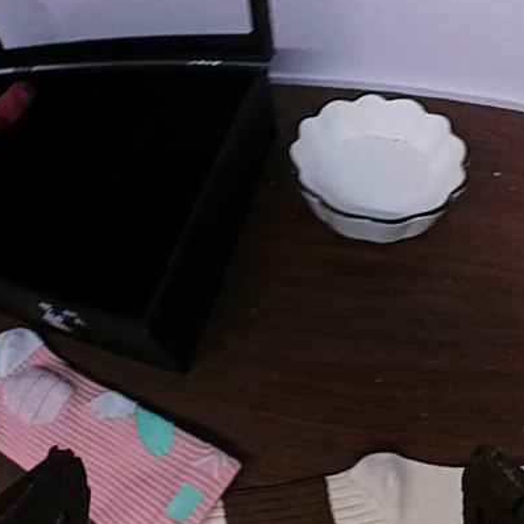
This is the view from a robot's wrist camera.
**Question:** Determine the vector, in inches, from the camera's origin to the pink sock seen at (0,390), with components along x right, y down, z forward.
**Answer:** -8.0, 4.5, 11.3

